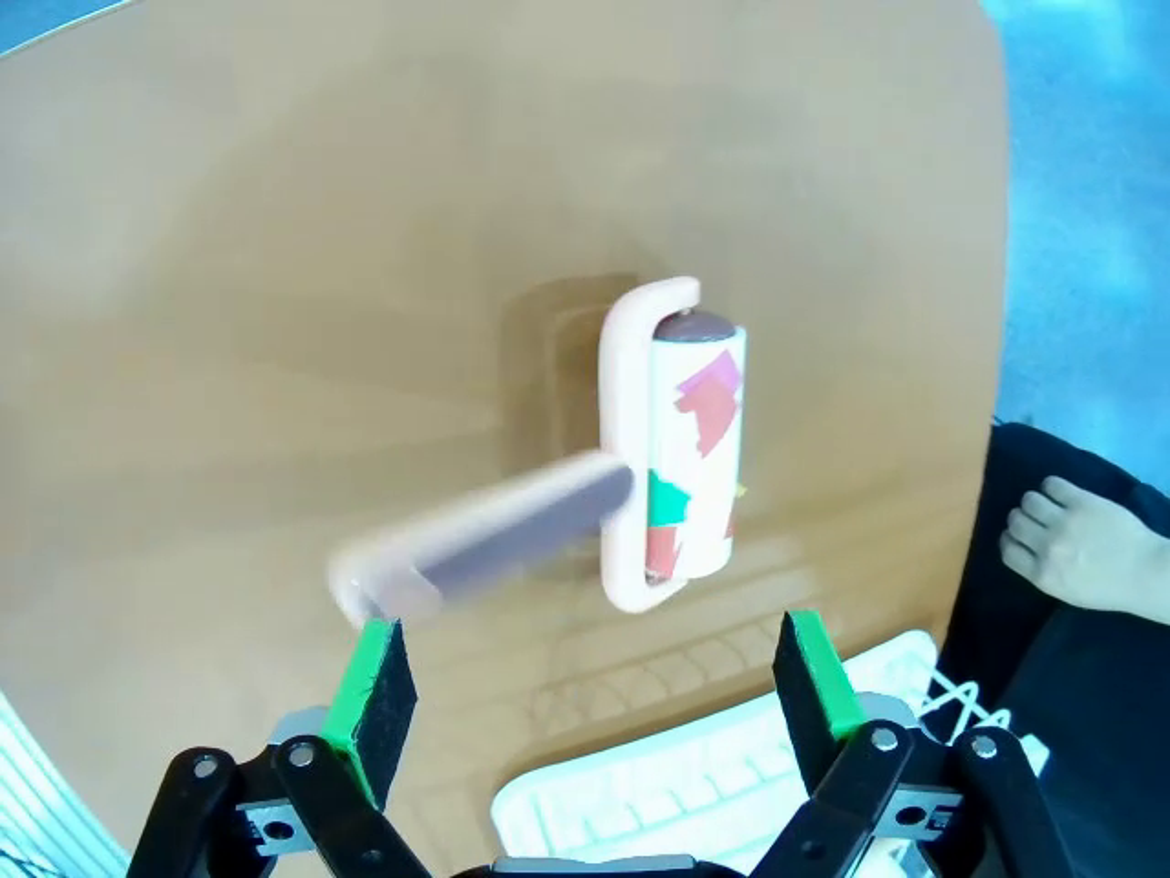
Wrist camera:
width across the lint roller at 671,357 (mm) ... 52
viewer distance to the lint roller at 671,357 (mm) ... 226
